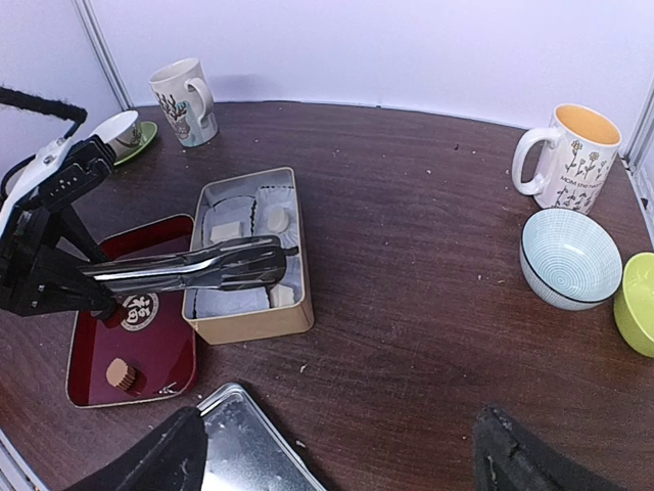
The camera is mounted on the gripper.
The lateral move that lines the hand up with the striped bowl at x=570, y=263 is 24.8 centimetres right.
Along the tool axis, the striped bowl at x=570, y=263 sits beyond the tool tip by 21.0 centimetres.
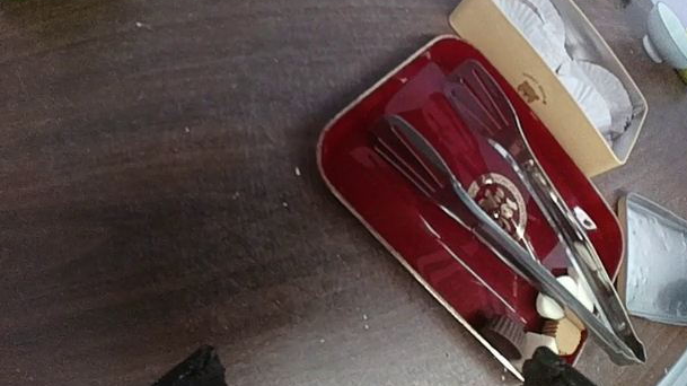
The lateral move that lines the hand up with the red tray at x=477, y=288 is 6.8 centimetres right.
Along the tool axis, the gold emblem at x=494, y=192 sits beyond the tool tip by 17.3 centimetres.
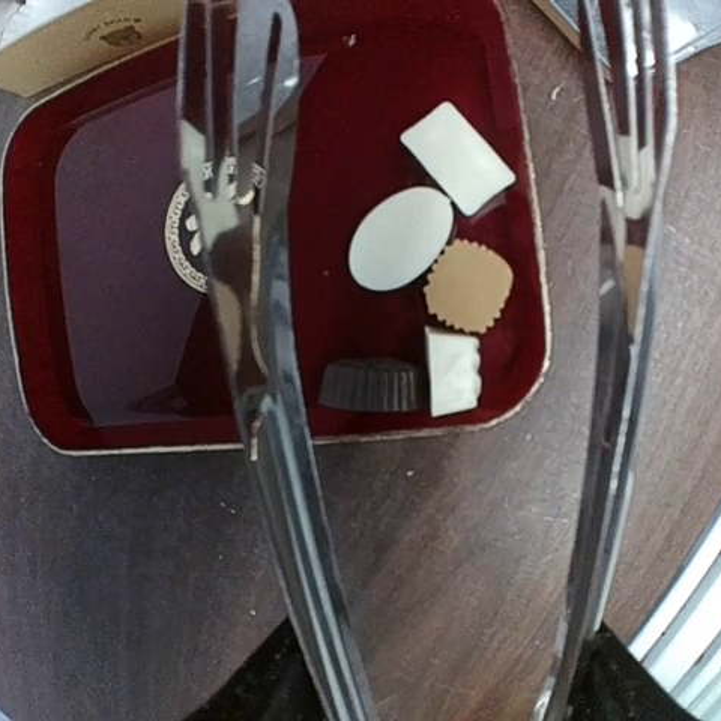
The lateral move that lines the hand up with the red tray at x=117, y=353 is 14.7 centimetres left.
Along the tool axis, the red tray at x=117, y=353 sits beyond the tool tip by 12.0 centimetres.
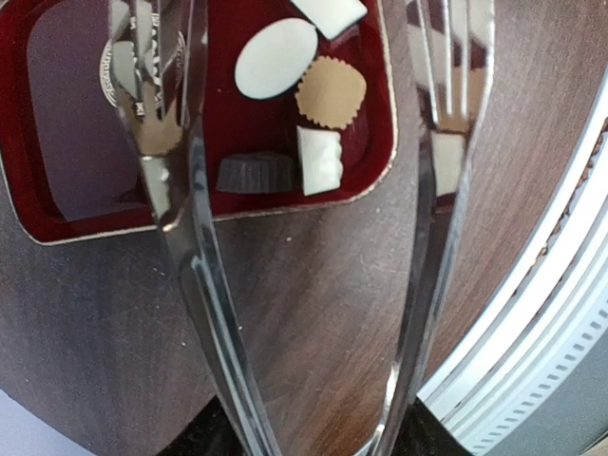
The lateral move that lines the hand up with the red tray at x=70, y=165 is 15.3 centimetres left.
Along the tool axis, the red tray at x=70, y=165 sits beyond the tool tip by 9.7 centimetres.
